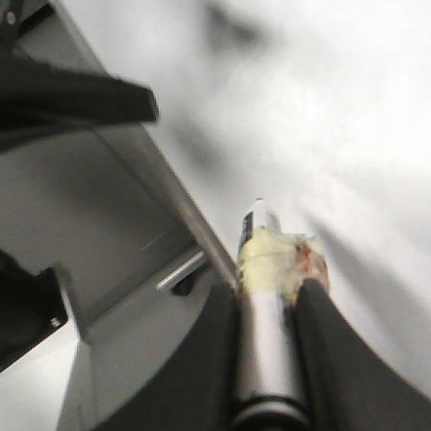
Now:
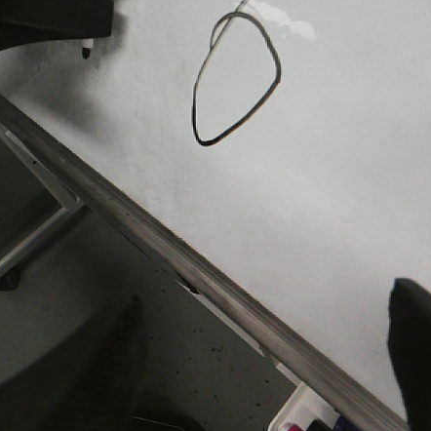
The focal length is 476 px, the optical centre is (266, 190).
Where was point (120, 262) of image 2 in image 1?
hidden
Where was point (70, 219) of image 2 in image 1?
hidden
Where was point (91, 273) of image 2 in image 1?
hidden
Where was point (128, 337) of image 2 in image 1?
on the gripper
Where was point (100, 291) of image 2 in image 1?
hidden
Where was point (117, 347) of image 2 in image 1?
on the gripper
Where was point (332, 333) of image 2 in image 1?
out of view
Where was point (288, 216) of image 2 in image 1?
out of view
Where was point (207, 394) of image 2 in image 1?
out of view
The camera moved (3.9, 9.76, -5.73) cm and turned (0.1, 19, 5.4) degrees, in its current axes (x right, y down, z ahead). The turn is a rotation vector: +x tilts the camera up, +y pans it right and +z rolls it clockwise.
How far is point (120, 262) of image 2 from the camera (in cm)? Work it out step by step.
Match in image 1: hidden, so can't triangulate
Depth by eye ~ 138.5 cm
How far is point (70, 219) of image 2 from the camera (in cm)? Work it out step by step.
Match in image 1: hidden, so can't triangulate
Depth by eye ~ 150.3 cm
